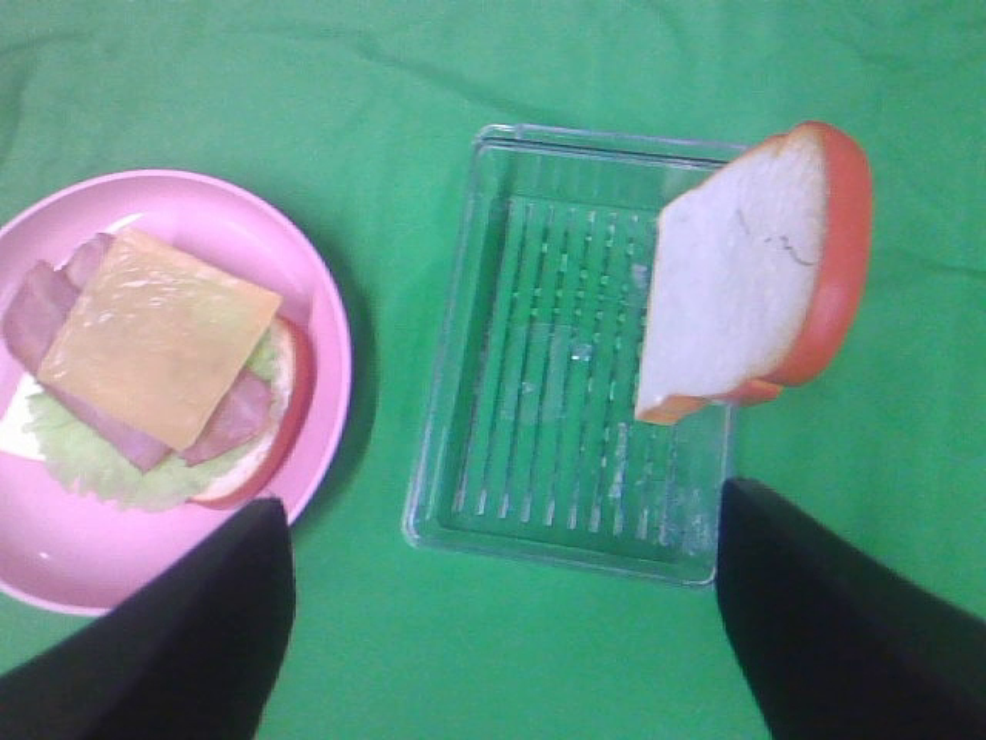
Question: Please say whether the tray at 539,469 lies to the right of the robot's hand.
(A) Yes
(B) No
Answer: (A) Yes

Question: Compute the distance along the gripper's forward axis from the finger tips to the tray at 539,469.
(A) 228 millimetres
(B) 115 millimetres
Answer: (A) 228 millimetres

